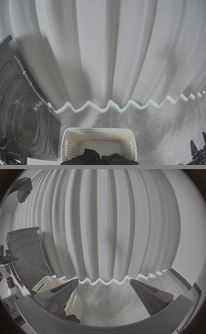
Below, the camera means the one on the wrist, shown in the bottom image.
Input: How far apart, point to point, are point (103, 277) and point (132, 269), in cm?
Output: Roughly 41.6 cm in a straight line.
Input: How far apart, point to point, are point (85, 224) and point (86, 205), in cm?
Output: Roughly 18.7 cm in a straight line.
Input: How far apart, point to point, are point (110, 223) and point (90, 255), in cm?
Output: Roughly 38.5 cm in a straight line.
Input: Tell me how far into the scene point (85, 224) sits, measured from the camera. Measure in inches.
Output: Roughly 18.7 in.
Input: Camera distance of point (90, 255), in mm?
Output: 590 mm or so.
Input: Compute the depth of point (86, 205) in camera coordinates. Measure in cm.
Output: Estimated at 41.6 cm.
